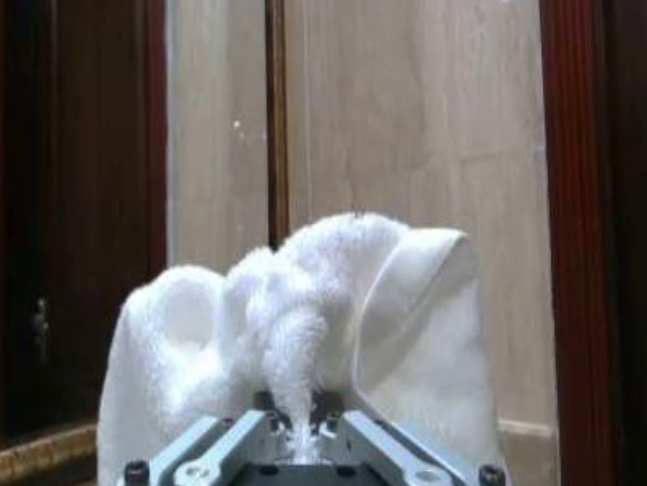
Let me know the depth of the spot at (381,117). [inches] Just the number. 34.8
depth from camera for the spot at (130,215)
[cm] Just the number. 129.4
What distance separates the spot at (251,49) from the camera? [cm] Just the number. 103.3
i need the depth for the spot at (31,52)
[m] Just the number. 1.512
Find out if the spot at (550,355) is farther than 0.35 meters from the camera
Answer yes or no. yes
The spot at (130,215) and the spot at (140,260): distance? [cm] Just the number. 9.5
